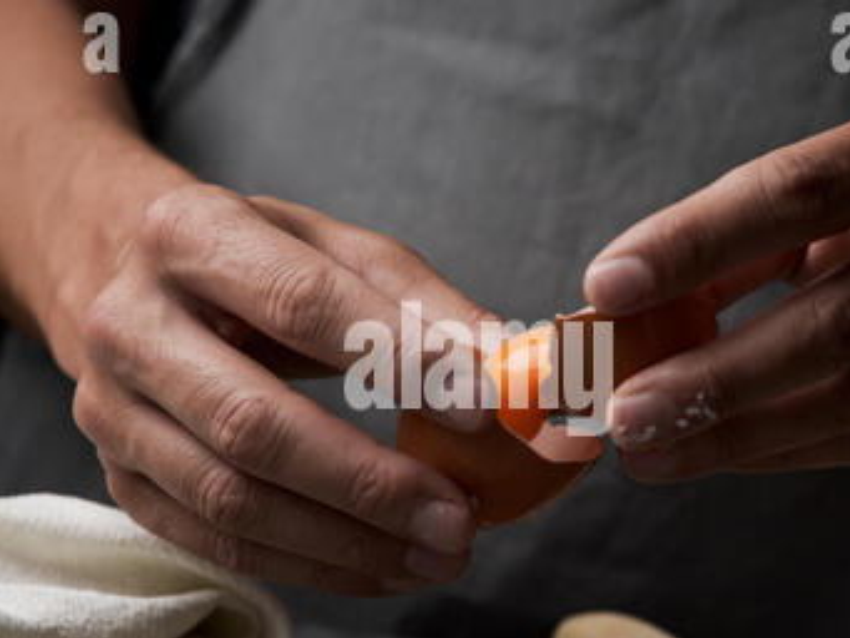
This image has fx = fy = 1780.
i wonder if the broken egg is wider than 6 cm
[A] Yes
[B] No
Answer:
B
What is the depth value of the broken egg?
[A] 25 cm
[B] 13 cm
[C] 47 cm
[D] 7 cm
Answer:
C
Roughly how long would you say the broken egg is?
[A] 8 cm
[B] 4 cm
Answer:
A
